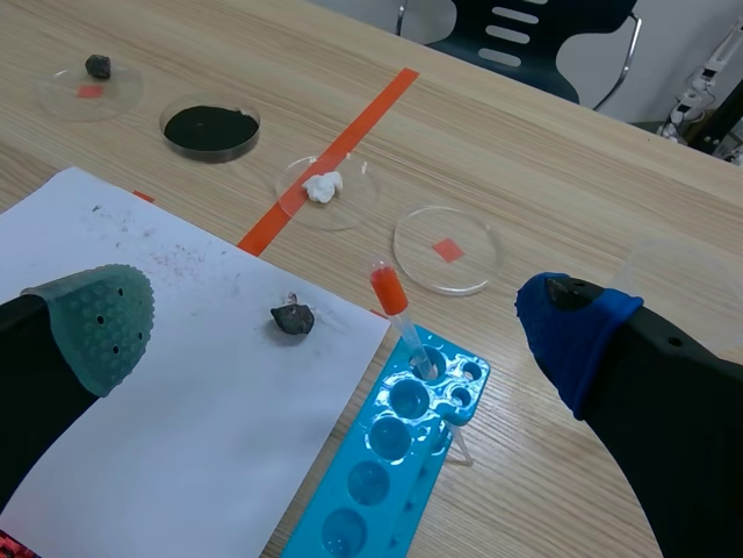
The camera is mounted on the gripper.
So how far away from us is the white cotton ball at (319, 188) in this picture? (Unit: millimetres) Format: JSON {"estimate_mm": 385}
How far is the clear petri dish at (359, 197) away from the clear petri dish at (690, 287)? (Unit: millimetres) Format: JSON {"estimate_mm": 303}
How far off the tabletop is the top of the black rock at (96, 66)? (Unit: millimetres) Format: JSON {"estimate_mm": 22}
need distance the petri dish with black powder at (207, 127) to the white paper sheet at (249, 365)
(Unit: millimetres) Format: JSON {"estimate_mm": 248}
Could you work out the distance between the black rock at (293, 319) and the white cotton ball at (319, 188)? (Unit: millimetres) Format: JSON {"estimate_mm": 130}
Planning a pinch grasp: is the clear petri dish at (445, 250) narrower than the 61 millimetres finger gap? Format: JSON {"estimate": false}
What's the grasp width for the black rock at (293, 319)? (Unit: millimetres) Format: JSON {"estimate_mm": 27}
